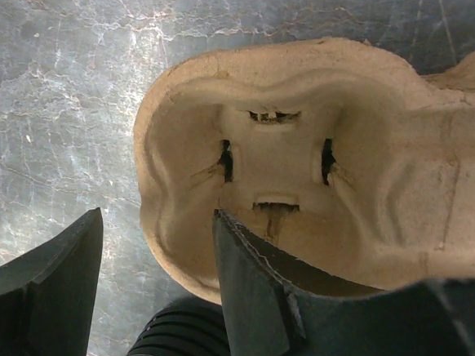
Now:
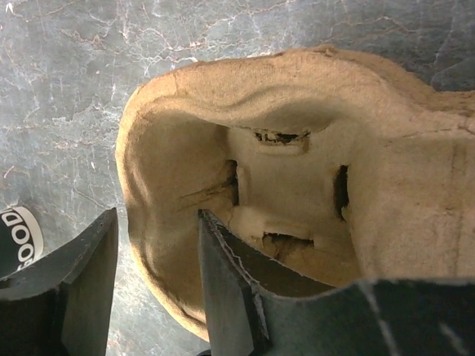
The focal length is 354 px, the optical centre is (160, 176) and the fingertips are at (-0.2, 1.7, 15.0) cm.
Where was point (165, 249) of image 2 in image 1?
[176, 227]
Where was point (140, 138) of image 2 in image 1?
[161, 119]
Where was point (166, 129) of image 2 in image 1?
[181, 110]
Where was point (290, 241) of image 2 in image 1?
[278, 206]
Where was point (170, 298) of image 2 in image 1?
[185, 273]
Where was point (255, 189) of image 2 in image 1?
[248, 164]
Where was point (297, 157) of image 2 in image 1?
[288, 134]
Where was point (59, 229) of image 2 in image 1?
out of view
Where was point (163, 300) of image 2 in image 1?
[177, 275]
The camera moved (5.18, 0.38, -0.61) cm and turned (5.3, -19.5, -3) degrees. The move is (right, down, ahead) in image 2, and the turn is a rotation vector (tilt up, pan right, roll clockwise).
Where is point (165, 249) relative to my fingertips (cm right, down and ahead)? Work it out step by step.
Match in image 1: (176, 227)
Lens distortion: small
With the camera's turn undone = (176, 227) rotated by (-5.3, 19.5, 3) degrees = (301, 271)
Shift in x = 301 − 165 = 136 px
Pixels from centre = 301 − 160 = 141 px
Depth = (focal length × move right − pixels from centre × move ahead) / shift = (354 × 5.18 − 141 × (-0.61)) / 136 = (1833.72 − (-86.01)) / 136 = 1919.73 / 136 = 14.1 cm
Right of the camera = (x − centre x) × depth / focal length = (165 − 160) × 14.1 / 354 = 0.2 cm
Down from the camera = (y − centre y) × depth / focal length = (249 − 176) × 14.1 / 354 = 2.9 cm
From the fingertips = (right, down, depth) − fingertips = (0.2, 2.9, 14.1) − (-0.2, 1.7, 15.0) = (0.4, 1.2, -0.9) cm
Between the fingers? yes
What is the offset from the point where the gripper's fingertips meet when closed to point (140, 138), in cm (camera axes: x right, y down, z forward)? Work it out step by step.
Match in image 1: (161, 119)
Lens distortion: small
With the camera's turn undone = (161, 119) rotated by (-5.3, 19.5, 3) degrees = (288, 153)
Shift in x = 288 − 140 = 148 px
Pixels from centre = 288 − 160 = 128 px
Depth = (focal length × move right − pixels from centre × move ahead) / shift = (354 × 5.18 − 128 × (-0.61)) / 148 = (1833.72 − (-78.08)) / 148 = 1911.8 / 148 = 12.9 cm
Right of the camera = (x − centre x) × depth / focal length = (140 − 160) × 12.9 / 354 = -0.7 cm
Down from the camera = (y − centre y) × depth / focal length = (138 − 176) × 12.9 / 354 = -1.4 cm
From the fingertips = (right, down, depth) − fingertips = (-0.7, -1.4, 12.9) − (-0.2, 1.7, 15.0) = (-0.5, -3.1, -2.1) cm
Between the fingers? no
